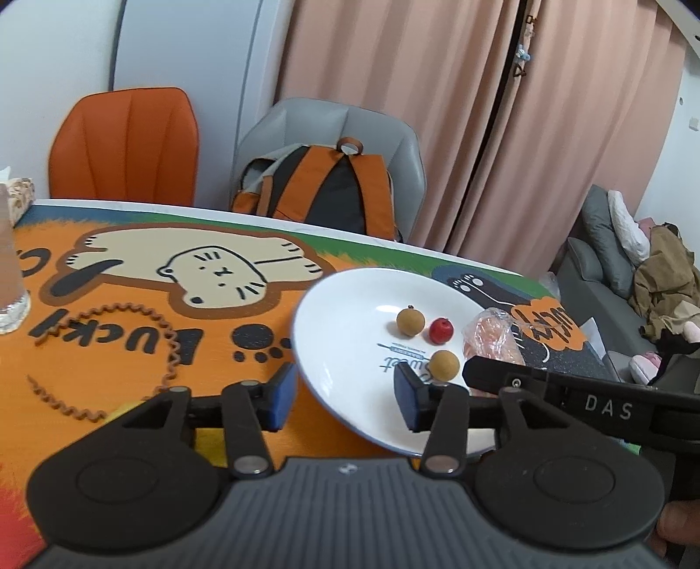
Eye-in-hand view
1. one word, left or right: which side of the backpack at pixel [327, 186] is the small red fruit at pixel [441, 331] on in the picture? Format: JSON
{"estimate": "right"}
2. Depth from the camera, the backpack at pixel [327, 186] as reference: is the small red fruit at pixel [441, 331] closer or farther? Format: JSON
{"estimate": "closer"}
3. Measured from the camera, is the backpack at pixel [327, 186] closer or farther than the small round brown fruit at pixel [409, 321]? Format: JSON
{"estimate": "farther"}
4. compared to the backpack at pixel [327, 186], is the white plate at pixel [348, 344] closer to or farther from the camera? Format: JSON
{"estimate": "closer"}
